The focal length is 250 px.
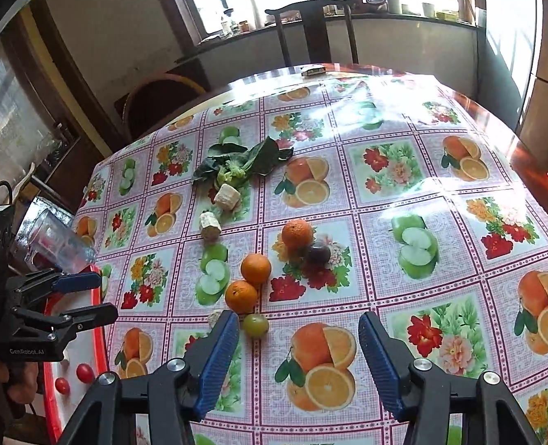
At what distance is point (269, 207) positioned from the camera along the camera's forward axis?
354 mm

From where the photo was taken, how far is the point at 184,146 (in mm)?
473

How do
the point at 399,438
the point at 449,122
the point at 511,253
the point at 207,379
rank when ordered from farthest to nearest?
the point at 449,122, the point at 511,253, the point at 399,438, the point at 207,379

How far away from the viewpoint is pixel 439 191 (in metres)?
0.28

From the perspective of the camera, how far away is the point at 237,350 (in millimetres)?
245

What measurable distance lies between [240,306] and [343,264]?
12.2 cm

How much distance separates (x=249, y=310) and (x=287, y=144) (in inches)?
10.78

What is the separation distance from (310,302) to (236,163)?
25.6cm

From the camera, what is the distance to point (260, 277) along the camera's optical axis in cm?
26.9

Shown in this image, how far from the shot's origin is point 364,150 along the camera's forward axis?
0.35m

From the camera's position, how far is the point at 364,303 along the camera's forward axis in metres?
0.24

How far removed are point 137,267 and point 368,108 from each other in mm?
473

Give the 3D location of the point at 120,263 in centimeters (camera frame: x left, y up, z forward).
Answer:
(27.9, -6.5, 39.0)

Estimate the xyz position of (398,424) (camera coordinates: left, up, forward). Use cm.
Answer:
(-10.9, -18.0, 15.1)

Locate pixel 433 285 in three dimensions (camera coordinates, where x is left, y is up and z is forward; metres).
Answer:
(-0.164, -0.062, 0.216)

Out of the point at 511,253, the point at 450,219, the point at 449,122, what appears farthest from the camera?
the point at 449,122

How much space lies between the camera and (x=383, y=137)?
349 millimetres

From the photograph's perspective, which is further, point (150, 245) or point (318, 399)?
point (150, 245)

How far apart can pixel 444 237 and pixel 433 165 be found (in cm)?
12.7

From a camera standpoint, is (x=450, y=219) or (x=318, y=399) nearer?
(x=318, y=399)

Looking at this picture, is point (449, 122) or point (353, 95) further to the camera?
point (353, 95)

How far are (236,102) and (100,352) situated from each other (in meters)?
0.52

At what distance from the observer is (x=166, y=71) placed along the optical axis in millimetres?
1384
